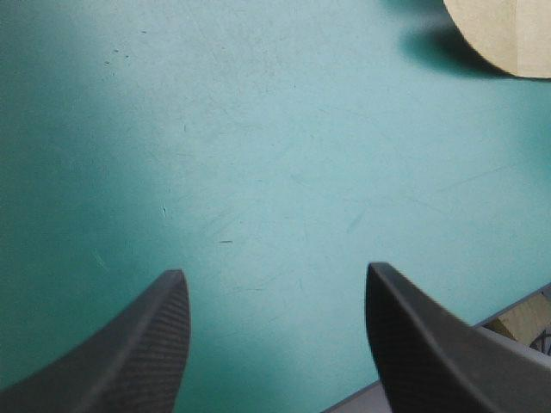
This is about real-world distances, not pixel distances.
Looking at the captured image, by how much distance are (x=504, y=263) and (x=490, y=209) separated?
4.1cm

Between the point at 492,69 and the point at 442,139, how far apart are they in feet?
0.279

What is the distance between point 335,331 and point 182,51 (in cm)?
24.6

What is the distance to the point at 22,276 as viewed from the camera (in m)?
0.285

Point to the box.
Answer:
(508, 33)

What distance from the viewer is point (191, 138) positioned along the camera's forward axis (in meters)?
0.325

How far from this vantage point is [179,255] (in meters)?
0.298

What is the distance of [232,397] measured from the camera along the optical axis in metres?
0.274

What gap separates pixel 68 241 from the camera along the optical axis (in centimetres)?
29.5

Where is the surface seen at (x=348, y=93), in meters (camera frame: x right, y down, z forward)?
(0.062, -0.076, 0.350)

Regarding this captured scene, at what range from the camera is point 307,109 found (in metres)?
0.342

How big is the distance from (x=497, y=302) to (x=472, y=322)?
0.024 metres

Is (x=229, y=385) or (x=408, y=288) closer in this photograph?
(x=408, y=288)

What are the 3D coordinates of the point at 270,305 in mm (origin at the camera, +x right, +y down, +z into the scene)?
(-1, 83, 294)

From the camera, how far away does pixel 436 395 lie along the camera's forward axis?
7.3 cm

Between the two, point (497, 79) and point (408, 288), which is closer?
point (408, 288)

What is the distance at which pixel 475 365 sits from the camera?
69 millimetres
